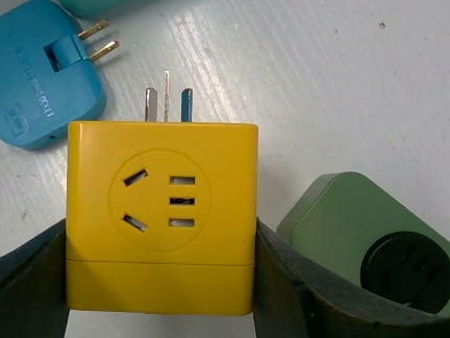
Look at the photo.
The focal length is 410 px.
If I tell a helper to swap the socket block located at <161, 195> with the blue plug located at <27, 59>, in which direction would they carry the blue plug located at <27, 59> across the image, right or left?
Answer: right
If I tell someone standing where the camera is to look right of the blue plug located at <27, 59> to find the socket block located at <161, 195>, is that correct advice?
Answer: yes
